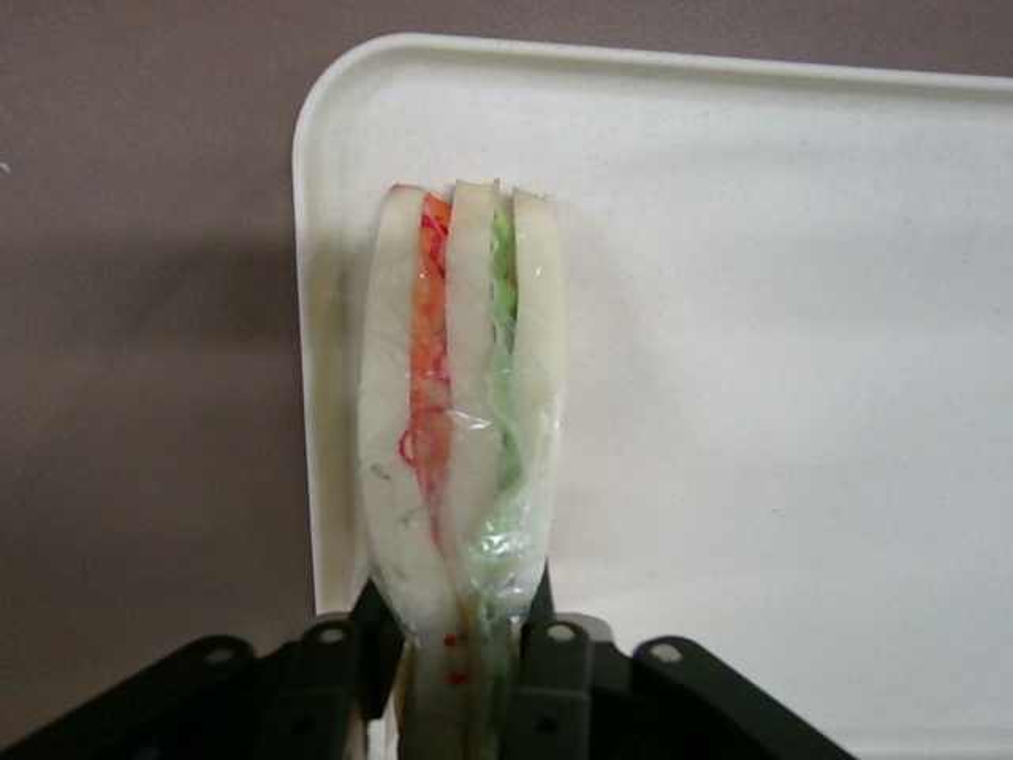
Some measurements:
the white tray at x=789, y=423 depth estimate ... 8.5 inches
